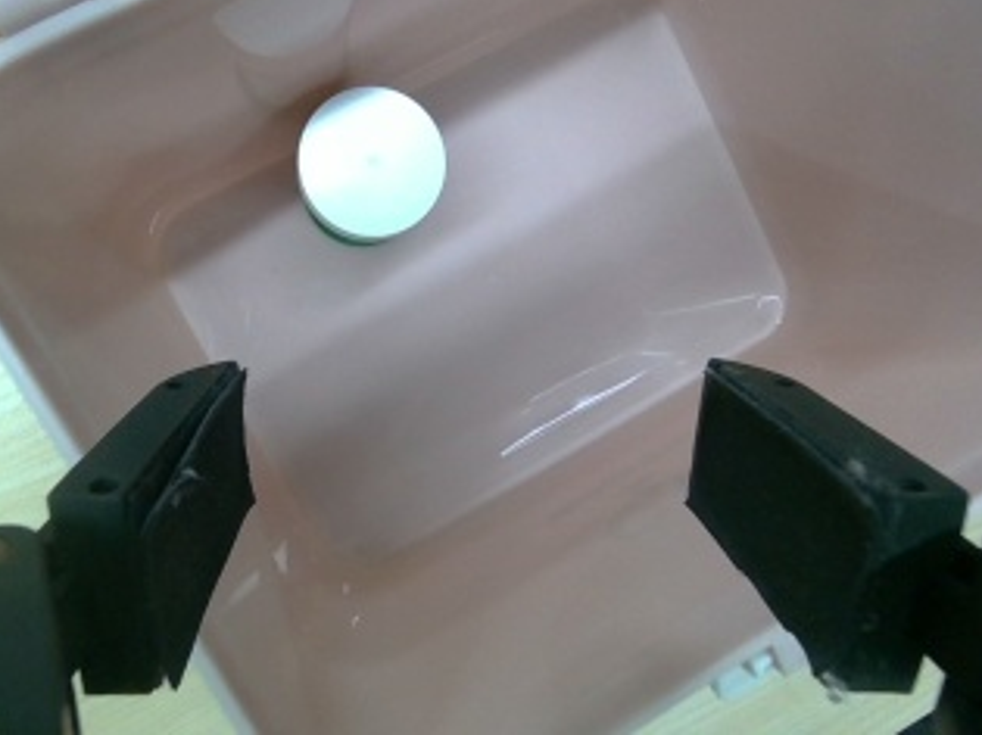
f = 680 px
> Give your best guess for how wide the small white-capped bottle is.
39 millimetres
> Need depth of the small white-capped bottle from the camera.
181 millimetres
